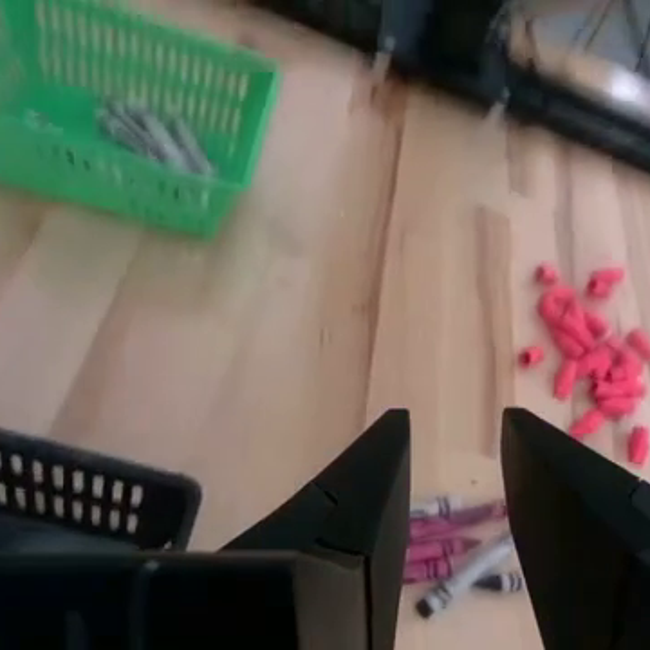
The silvery-grey crayon located at <452, 587> has a depth from the camera of 27.4cm.
